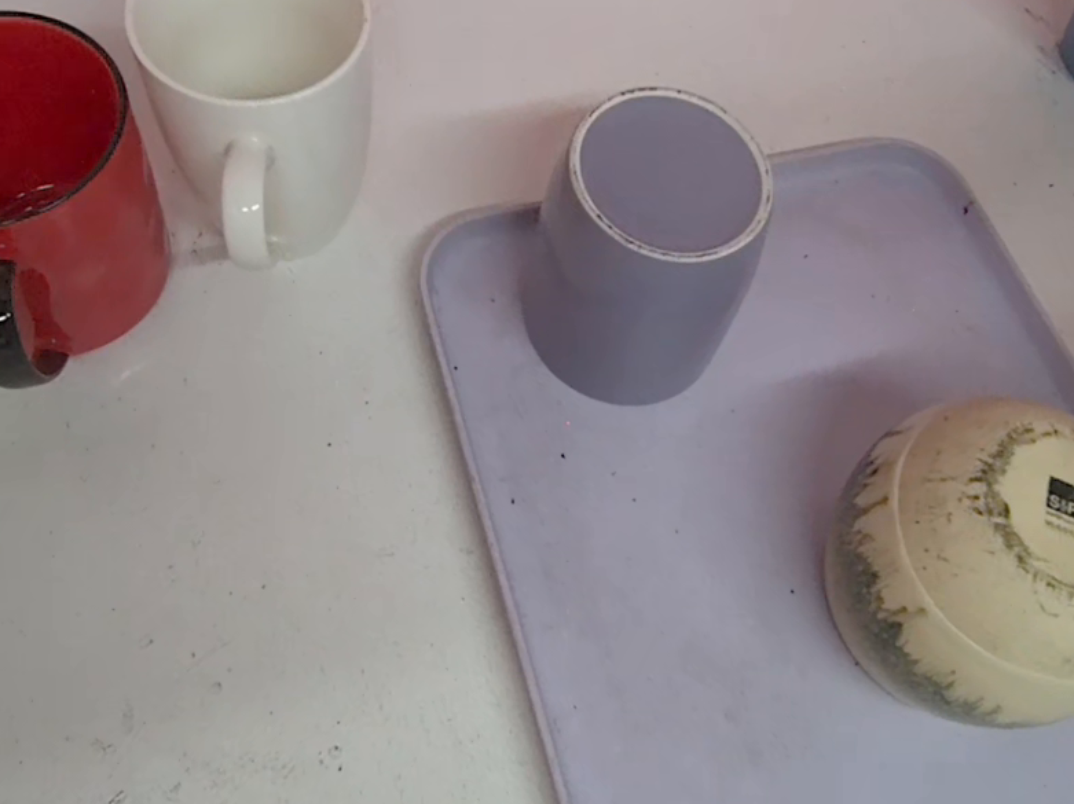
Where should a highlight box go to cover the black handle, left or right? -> left
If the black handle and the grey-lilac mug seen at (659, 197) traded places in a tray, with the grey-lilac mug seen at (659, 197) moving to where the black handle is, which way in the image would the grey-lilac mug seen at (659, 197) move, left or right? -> left
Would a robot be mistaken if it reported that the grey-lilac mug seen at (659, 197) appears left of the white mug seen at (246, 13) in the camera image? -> yes
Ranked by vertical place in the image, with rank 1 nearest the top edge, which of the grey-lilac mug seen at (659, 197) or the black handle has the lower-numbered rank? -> the grey-lilac mug
